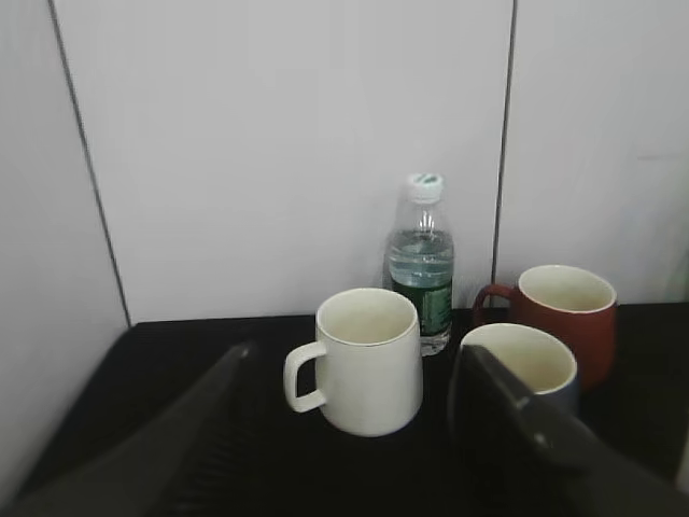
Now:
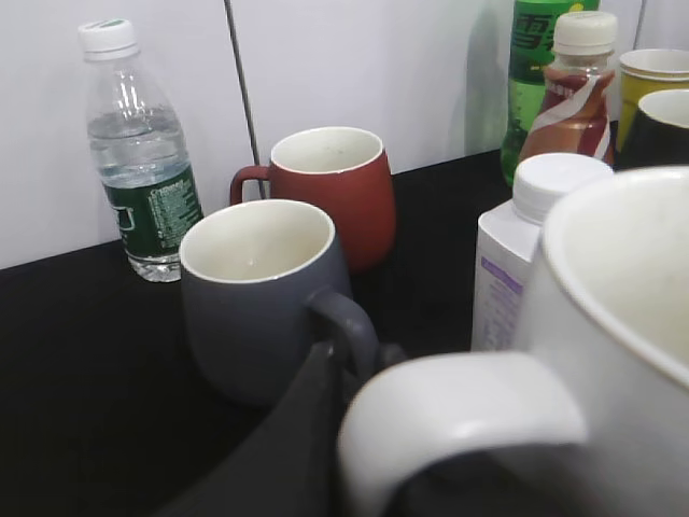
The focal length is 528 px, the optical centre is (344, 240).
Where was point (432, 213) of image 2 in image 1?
[645, 352]
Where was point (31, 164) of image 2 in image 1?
[339, 251]
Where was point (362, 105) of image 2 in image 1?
[593, 244]
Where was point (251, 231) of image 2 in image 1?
[503, 345]
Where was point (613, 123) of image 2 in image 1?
out of view
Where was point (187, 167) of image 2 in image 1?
[451, 279]
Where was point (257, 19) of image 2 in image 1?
[522, 174]
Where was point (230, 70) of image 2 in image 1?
[492, 206]
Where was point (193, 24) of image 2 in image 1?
[473, 173]
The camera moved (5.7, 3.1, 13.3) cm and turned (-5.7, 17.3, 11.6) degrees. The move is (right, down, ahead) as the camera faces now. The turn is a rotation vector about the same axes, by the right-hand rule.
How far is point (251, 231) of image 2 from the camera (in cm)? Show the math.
In image 1: (503, 345)
Lens distortion: small
Without the rotation = (503, 345) rotated by (5.7, -17.3, -11.6) degrees = (350, 271)
Shift in x = 350 - 251 = 99 px
Pixels from centre = 350 - 344 = 6 px
Depth = (focal length * move right - pixels from centre * move ahead) / shift = (528 * 5.7 - 6 * 13.3) / 99 = (3009.6 - 79.8) / 99 = 2929.8 / 99 = 29.6 cm
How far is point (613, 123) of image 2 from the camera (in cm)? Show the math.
In image 1: out of view, so can't triangulate
Depth ~ 54.3 cm
